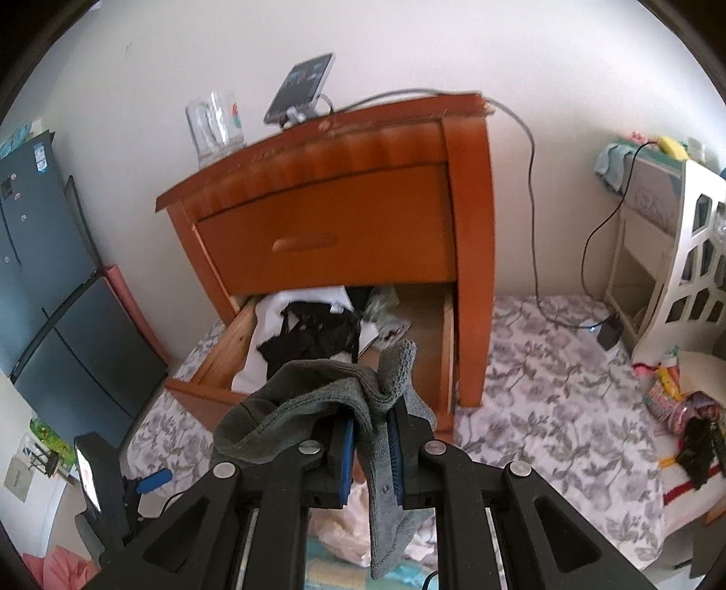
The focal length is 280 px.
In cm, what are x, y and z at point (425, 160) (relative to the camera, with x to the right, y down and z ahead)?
(6.0, -16.5, 25.0)

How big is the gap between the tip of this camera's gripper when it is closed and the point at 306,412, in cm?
3.7

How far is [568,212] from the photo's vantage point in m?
0.52

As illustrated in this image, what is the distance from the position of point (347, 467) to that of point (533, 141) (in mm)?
697

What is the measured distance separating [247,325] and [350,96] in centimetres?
55.7

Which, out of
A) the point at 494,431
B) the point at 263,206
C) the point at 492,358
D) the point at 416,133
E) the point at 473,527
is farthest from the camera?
the point at 492,358

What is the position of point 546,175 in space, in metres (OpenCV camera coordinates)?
(0.422, -0.340, 0.491)

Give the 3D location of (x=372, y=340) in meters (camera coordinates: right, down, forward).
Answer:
(0.006, 0.029, 0.400)

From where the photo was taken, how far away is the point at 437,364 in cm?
37.3

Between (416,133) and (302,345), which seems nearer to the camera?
(416,133)

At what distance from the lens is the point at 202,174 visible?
11.07 inches

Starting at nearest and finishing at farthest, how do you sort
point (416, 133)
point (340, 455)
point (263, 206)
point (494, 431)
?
point (340, 455) → point (416, 133) → point (263, 206) → point (494, 431)

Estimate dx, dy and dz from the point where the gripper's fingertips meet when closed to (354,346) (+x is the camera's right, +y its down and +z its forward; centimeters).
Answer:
(-2.0, -0.1, 25.4)

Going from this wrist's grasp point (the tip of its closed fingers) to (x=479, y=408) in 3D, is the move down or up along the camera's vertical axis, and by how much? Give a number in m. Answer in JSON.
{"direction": "down", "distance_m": 0.130}

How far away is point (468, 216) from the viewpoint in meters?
0.27

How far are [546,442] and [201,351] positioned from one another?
39.01 inches

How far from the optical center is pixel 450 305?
1.193 feet

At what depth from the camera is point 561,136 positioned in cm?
41.5

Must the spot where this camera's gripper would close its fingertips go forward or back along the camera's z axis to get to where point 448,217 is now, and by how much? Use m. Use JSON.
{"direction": "forward", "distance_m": 0.157}

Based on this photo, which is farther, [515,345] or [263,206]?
[515,345]

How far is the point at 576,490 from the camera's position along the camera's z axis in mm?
292

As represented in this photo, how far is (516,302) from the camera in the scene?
0.67m

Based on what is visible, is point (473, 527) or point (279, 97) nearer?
point (473, 527)

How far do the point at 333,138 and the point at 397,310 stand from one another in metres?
0.30

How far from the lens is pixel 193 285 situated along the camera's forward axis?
104.9 centimetres

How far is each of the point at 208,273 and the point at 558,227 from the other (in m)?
0.79

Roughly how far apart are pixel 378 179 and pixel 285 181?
0.375 feet
